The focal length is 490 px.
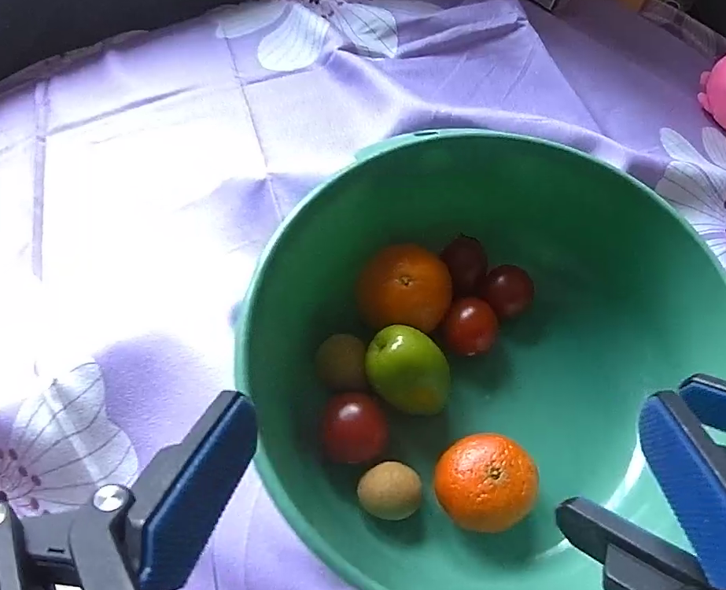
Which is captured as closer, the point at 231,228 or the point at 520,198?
the point at 520,198

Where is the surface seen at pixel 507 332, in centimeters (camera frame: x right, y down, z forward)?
(7.2, 1.9, 23.5)

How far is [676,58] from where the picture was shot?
0.402 meters

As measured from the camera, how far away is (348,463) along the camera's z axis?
19.6cm

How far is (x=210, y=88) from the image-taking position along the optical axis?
0.323 m

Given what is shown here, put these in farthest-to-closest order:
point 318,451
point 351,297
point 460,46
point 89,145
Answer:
point 460,46, point 89,145, point 351,297, point 318,451

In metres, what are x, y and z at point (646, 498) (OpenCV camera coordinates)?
(0.118, 0.092, 0.170)

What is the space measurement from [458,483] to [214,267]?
0.162m

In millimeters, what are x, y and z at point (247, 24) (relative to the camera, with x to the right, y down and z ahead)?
(-110, -229, 365)

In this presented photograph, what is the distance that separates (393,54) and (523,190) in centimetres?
19.2

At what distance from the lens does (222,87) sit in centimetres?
32.2

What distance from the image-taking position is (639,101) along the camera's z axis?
0.353m

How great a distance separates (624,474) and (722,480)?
0.486 feet

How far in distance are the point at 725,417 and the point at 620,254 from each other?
11.1cm

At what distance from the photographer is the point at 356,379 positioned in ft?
0.685

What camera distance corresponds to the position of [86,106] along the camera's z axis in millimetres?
317

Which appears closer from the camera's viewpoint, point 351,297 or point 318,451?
point 318,451

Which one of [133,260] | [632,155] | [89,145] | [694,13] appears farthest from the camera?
[694,13]

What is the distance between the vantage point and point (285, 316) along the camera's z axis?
0.601 feet

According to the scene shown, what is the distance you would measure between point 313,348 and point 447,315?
0.063 m

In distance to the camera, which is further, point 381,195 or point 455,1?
point 455,1

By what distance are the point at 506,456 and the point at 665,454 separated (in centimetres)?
9.3

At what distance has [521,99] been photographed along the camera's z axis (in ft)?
1.077
